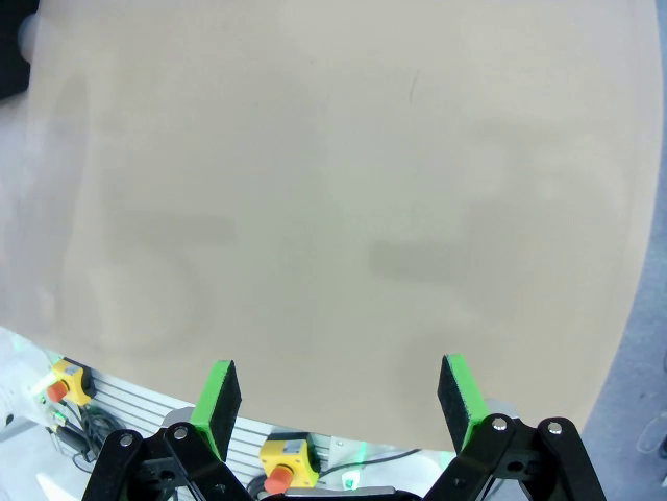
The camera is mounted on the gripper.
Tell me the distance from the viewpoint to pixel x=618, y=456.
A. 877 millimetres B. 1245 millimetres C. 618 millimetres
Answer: B
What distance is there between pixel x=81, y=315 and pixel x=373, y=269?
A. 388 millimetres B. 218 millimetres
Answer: A
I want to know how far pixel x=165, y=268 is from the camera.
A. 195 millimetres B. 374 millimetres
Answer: B
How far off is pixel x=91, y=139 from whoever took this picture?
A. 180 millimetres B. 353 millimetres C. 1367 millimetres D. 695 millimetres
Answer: B
